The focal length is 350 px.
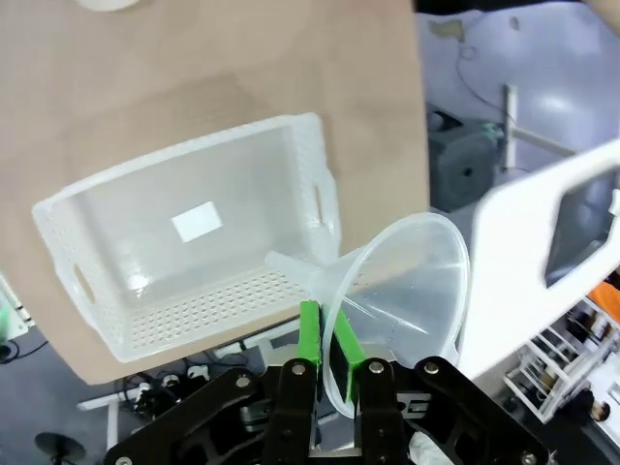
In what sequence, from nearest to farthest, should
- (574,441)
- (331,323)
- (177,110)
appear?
(331,323) < (177,110) < (574,441)

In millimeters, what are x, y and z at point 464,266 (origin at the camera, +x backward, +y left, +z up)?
(-165, -77, -15)

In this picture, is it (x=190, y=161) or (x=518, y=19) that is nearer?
(x=190, y=161)

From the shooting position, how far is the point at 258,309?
0.41m

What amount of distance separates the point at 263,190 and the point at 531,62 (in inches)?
78.44

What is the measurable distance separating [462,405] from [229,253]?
1.234 feet

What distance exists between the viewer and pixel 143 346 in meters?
0.37

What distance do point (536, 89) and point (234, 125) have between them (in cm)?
206.1

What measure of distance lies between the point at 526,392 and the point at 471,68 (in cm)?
315.1

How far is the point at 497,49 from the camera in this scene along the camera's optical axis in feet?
4.79

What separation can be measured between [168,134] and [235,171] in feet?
0.29

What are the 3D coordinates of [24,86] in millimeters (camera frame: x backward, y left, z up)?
(-254, 301, 159)

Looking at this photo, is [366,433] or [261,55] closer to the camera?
[366,433]

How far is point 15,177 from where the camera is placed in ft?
0.95

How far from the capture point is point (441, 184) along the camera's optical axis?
3.797 feet

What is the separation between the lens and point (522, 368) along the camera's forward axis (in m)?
2.79

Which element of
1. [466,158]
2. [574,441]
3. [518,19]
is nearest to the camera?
[466,158]

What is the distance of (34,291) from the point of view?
34.9cm

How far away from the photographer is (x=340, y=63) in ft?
1.21

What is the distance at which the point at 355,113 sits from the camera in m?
0.41

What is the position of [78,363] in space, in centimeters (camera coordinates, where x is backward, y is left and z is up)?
(-41.5, 34.3, -18.6)

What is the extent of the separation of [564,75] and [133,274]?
8.257 ft

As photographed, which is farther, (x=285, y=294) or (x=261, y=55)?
(x=285, y=294)
